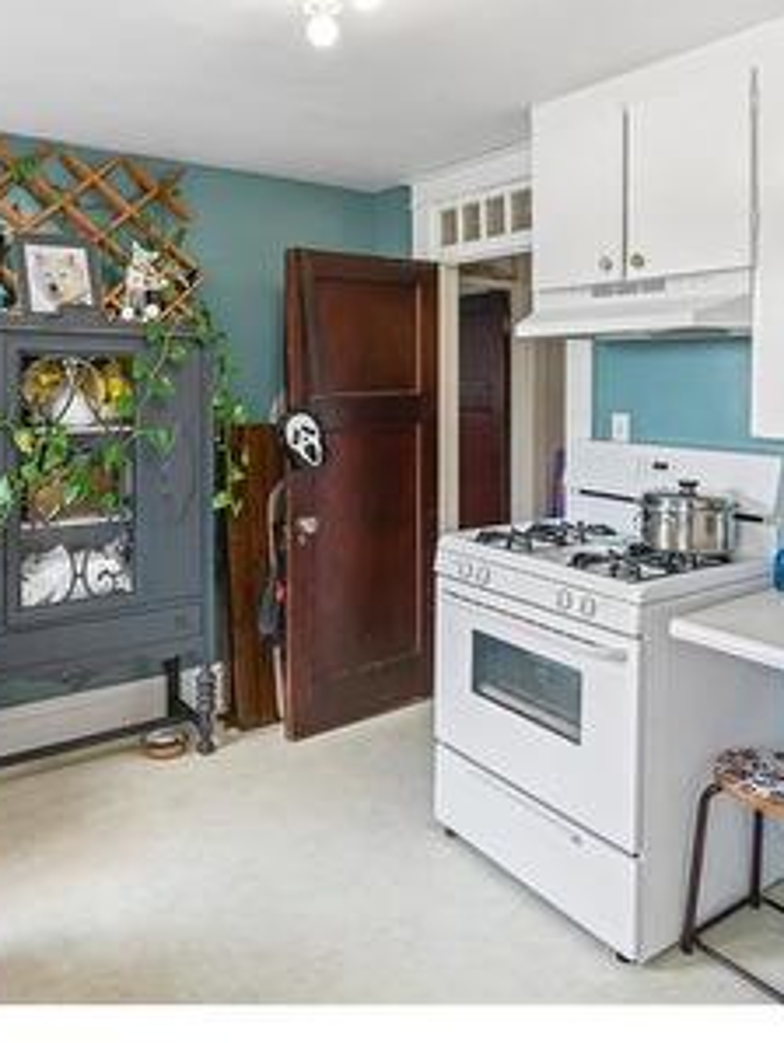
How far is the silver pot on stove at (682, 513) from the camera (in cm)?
226.8
